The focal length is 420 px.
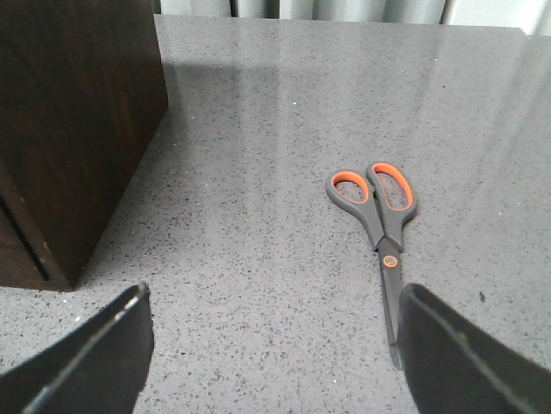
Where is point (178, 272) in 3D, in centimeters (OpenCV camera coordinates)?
(-7.6, 5.7, 32.2)

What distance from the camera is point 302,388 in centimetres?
26.3

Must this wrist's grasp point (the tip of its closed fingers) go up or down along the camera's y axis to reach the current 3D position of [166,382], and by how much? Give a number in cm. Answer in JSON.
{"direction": "down", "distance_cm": 8.3}

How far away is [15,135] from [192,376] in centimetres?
17.4

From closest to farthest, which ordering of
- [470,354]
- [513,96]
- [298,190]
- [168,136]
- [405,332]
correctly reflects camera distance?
[470,354] → [405,332] → [298,190] → [168,136] → [513,96]

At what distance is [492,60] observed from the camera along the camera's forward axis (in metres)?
0.583

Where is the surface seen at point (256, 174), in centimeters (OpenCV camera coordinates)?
(-2.1, -2.2, 40.5)

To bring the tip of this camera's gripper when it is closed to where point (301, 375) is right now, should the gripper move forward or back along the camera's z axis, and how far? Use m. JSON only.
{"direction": "forward", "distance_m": 0.151}

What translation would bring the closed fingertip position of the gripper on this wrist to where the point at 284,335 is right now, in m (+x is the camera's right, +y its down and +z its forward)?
(0.003, 0.062, 0.170)

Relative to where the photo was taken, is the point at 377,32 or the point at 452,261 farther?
the point at 377,32

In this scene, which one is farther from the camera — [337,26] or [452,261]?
[337,26]

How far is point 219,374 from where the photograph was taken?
26.8 cm

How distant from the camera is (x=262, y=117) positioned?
1.560 feet

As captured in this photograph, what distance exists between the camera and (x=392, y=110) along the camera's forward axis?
490mm

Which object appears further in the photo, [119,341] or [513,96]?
[513,96]

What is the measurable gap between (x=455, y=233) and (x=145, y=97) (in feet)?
1.014

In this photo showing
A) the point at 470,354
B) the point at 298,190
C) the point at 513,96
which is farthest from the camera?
the point at 513,96

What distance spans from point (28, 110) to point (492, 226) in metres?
0.354

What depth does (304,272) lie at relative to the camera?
325 mm

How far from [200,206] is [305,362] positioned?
0.164m

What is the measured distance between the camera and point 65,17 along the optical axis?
0.869ft

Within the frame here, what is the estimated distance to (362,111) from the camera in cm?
48.8

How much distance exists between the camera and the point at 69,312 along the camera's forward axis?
0.970 feet

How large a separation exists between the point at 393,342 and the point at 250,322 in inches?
3.83

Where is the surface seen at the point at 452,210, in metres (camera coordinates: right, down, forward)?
(0.154, 0.011, 0.377)

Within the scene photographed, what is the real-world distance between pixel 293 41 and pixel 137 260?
1.369 ft

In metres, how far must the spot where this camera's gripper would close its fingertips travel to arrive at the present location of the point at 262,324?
0.184
